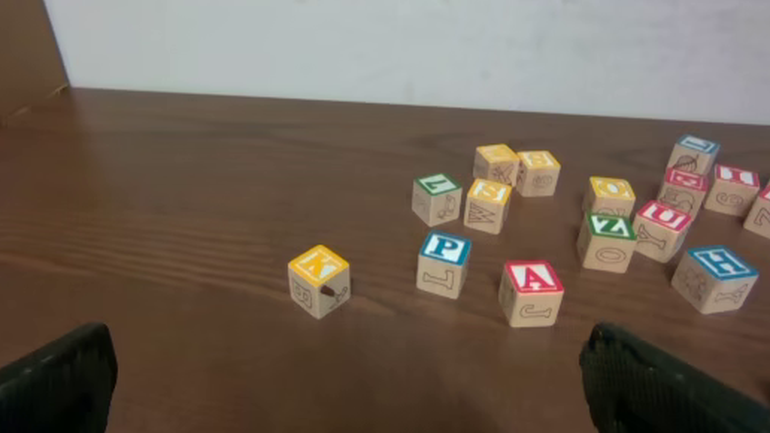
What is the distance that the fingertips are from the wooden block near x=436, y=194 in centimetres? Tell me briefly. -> 30.2 centimetres.
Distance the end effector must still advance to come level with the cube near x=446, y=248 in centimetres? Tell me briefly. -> 20.6 centimetres in the pointing direction.
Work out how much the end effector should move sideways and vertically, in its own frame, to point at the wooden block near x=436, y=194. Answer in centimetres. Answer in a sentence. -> The gripper should go 7.2 centimetres right and 10.9 centimetres down.
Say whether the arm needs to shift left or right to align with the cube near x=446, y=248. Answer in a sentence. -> I'd say right.
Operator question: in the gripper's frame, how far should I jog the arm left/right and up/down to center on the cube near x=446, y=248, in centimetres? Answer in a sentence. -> The sideways and vertical offset from the gripper's axis to the cube near x=446, y=248 is 6.9 centimetres right and 11.6 centimetres down.
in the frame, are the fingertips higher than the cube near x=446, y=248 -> No.
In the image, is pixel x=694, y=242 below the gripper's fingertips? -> No.
